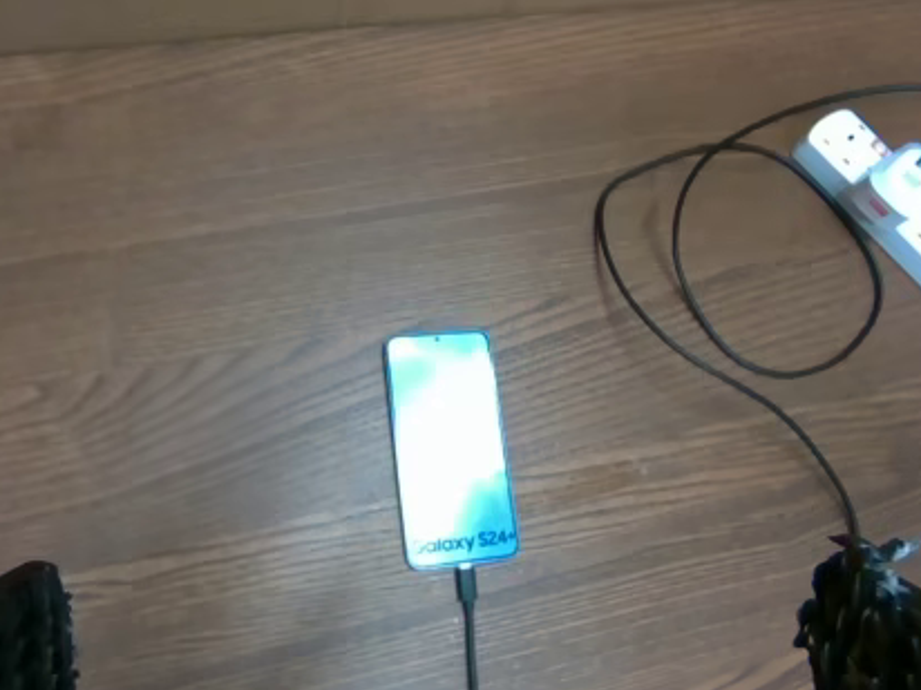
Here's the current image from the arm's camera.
<question>If a detector's box slid from the phone onto the white plug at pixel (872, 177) by mistake, did it slide left or right?</question>
<answer>right</answer>
<question>Suppose the robot spins its wrist half a turn around the camera's viewing axis. Would the phone then appear left or right of the white plug?</question>
<answer>right</answer>
<question>With a gradient filter shading the lower part of the frame, which of the phone or the white plug receives heavier shading?</question>
<answer>the phone</answer>
